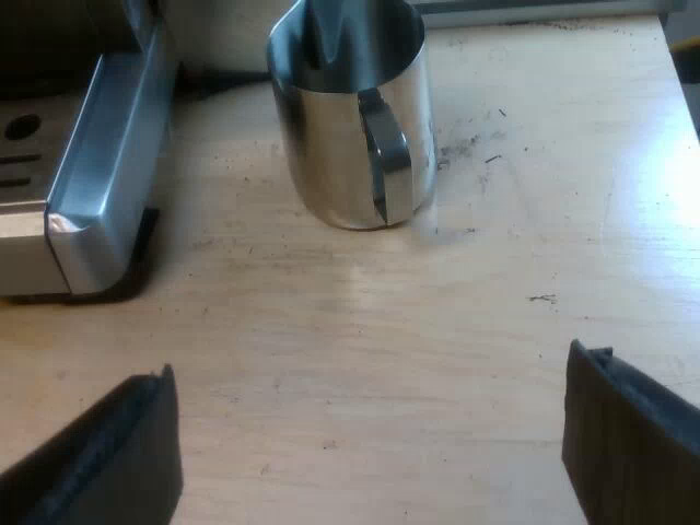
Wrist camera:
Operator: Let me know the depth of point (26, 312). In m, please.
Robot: I'd estimate 0.353 m.
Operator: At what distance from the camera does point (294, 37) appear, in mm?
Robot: I'd say 330 mm.
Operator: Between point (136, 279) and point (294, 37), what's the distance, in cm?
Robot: Roughly 14.9 cm in a straight line.
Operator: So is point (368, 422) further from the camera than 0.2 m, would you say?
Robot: Yes
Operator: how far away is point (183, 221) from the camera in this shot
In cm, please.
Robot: I'd say 37.4 cm.
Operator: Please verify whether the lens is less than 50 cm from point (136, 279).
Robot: Yes
